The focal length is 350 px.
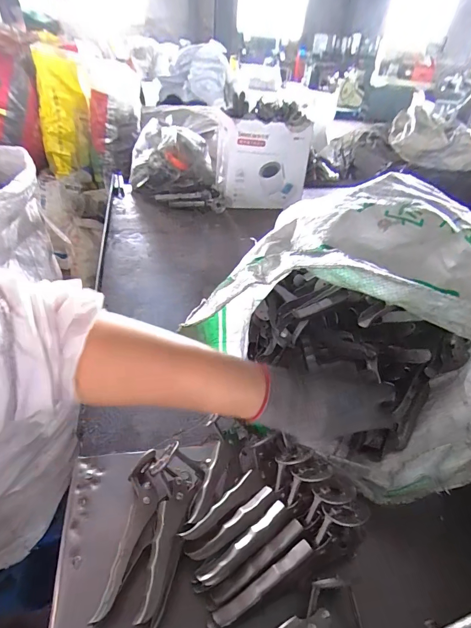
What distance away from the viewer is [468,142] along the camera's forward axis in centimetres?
215.4

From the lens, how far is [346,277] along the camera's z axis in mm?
327

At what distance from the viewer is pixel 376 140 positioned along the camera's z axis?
2503 millimetres

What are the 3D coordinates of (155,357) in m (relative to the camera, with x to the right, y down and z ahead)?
(-0.065, 0.038, 0.282)

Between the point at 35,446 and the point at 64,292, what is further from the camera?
the point at 35,446

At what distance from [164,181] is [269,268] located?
980mm

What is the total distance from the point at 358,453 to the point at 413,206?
30.2cm

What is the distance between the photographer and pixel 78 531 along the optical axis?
13.21 inches

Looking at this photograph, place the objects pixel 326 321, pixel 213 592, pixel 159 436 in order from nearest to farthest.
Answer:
pixel 213 592 < pixel 159 436 < pixel 326 321

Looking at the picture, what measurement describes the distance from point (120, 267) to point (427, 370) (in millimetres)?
658

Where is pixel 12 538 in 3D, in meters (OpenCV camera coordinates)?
(-0.561, 0.565, 0.783)

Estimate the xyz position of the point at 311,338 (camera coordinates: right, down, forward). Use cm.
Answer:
(12.9, 4.7, 59.4)

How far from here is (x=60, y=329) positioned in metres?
0.245

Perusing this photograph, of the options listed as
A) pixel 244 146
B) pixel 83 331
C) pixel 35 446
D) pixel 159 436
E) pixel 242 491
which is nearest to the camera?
pixel 83 331

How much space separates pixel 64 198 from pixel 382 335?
5.481ft

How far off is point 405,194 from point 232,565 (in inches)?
17.52

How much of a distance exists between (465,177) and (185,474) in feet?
7.888

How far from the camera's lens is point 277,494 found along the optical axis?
13.61 inches

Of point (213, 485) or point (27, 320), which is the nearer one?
point (27, 320)

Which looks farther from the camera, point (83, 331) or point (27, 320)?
point (83, 331)

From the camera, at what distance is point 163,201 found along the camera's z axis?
1193 mm

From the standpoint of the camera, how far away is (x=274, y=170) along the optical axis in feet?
3.967

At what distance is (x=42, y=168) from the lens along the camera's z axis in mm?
1671
